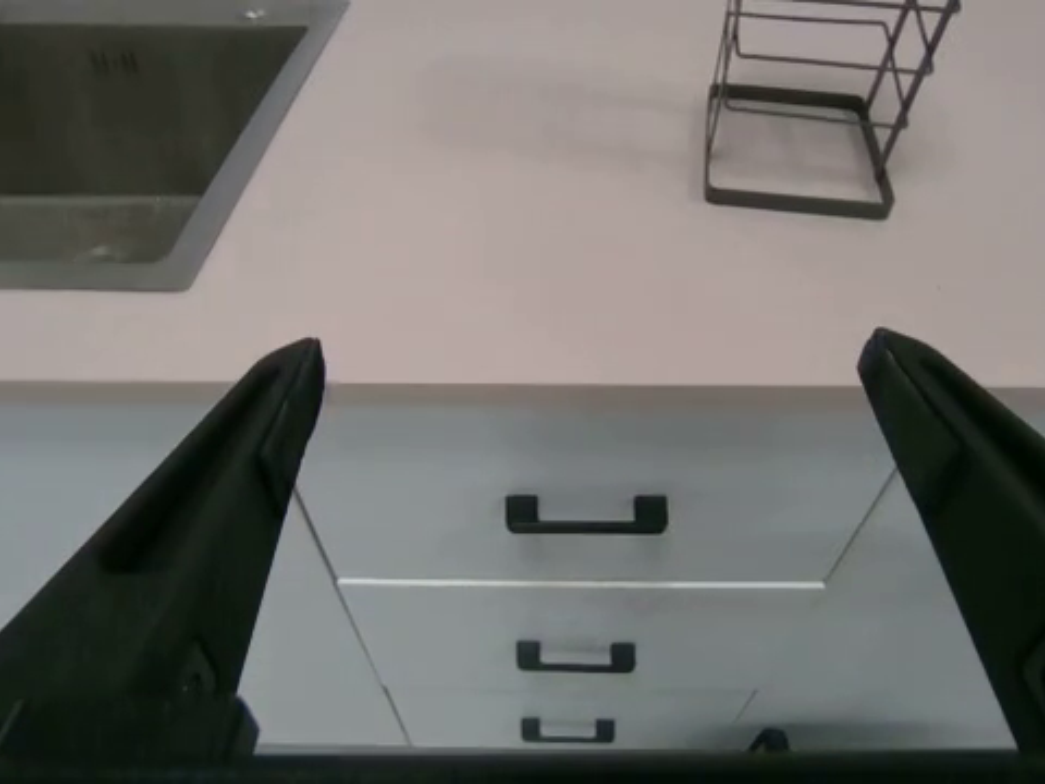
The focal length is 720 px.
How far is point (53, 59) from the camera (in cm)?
67.6
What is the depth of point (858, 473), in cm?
43.4
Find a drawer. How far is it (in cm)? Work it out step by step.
Pixel: (453, 719)
Opposite edges: (403, 720), (732, 722)
Span in pixels = sqrt((732 - 403)^2 + (722 - 720)^2) = 329 px
Actual span ≈ 36.7 cm
Depth = focal length * actual span / span in pixels = 720 * 36.7 / 329 = 80.3 cm
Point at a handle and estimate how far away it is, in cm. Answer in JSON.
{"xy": [521, 504], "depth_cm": 45.2}
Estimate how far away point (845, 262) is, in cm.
42.4
